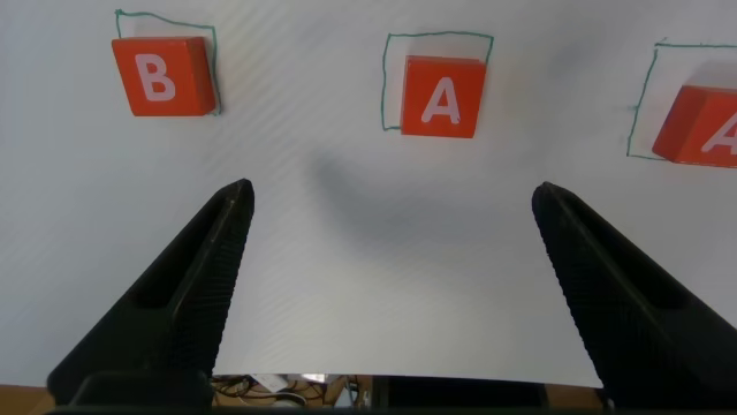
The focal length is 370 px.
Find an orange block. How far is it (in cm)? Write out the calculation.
Location: (162, 62)
Edge pixels: (122, 78), (209, 75)
Span in the image = sqrt((209 - 122)^2 + (78 - 75)^2) = 87 px
Physical span ≈ 3.3 cm
Distance from the camera = focal length * physical span / span in the image = 370 * 3.3 / 87 = 14.0 cm
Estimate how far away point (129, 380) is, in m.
0.060
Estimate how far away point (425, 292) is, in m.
0.210
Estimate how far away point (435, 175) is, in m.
0.176
